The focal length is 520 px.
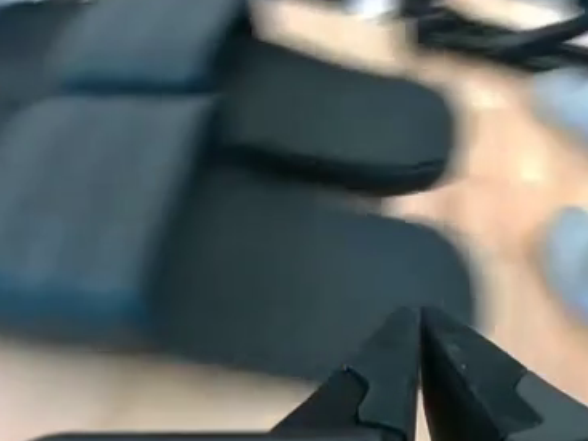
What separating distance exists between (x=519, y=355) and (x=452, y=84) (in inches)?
13.76

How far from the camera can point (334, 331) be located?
22.7cm

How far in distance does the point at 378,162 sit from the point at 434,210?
23.5 cm

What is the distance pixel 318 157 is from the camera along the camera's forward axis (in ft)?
0.906

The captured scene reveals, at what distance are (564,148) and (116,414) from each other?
0.525 m

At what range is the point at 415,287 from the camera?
0.237m

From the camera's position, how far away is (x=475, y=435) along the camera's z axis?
0.209 feet

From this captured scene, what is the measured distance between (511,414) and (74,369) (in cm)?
37.4

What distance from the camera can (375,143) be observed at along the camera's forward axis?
0.287 m

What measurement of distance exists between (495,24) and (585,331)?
41.5cm

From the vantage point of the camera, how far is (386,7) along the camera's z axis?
2.040ft

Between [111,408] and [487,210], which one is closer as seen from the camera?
[111,408]

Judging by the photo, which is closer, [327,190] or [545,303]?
[327,190]

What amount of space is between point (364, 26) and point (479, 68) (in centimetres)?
15.7

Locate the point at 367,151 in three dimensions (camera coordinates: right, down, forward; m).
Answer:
(0.041, -0.037, 0.282)

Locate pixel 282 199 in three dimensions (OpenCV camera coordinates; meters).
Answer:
(-0.005, -0.010, 0.264)

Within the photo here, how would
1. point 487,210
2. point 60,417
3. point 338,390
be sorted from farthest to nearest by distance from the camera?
point 487,210 > point 60,417 > point 338,390

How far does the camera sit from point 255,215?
25.8 centimetres

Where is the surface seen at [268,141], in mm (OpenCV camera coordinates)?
(-12, -41, 277)

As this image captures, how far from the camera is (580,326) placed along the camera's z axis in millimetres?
427

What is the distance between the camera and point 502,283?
1.476 ft

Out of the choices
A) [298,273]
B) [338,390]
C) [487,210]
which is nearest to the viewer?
[338,390]
